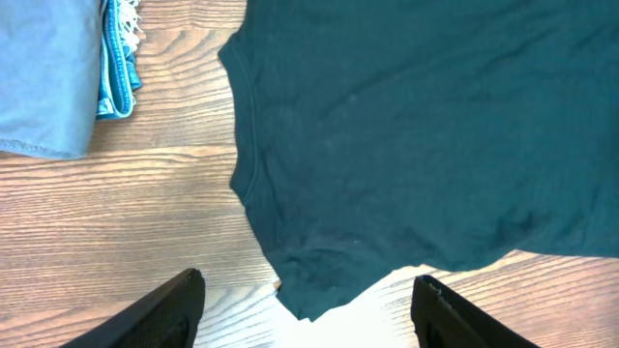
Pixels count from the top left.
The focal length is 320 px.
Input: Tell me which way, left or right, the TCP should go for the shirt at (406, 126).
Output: Right.
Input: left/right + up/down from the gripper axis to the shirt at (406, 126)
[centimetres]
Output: Right by 11.3 cm, down by 3.9 cm.
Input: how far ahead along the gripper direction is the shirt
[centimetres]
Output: 28.5 cm.
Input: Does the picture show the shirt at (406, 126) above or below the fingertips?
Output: Above.
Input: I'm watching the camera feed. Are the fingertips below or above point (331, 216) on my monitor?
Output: Below.
